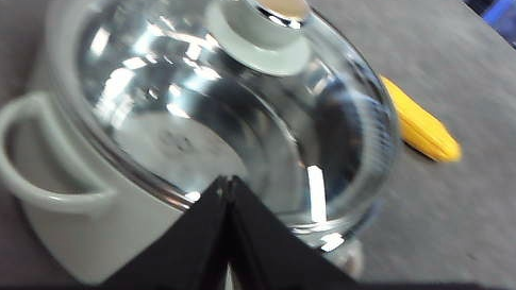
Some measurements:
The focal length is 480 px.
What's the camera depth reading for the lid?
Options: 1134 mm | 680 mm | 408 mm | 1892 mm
408 mm
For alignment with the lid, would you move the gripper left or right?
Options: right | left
left
